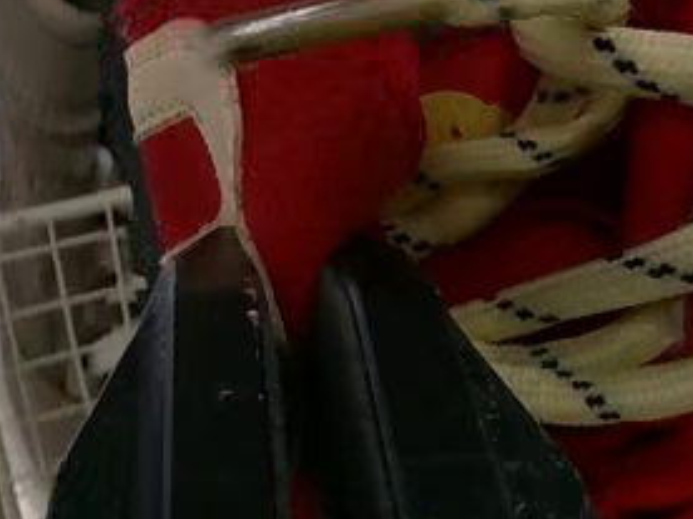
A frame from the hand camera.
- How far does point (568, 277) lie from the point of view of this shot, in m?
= 0.096
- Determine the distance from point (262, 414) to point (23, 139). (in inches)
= 5.5
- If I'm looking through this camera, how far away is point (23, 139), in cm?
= 19.2
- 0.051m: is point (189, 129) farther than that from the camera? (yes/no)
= Yes
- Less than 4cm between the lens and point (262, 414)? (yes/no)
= No
